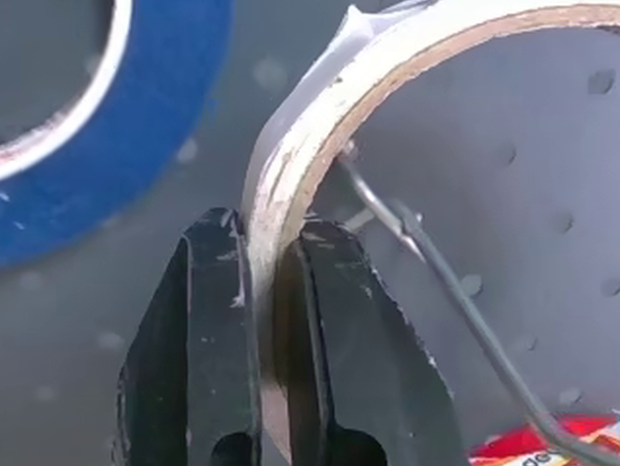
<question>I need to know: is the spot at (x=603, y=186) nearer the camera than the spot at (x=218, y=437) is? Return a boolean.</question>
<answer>false</answer>
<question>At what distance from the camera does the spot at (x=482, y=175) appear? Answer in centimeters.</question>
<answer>18.2 centimetres</answer>
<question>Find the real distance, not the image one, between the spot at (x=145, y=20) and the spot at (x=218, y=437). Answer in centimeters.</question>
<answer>9.1 centimetres</answer>
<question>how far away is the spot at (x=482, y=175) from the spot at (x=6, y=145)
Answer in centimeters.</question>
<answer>10.5 centimetres</answer>
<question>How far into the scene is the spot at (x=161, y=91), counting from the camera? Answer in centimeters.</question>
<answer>14.8 centimetres</answer>
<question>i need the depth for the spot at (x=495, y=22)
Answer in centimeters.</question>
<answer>10.4 centimetres</answer>
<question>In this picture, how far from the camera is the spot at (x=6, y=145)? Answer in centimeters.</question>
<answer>15.5 centimetres</answer>
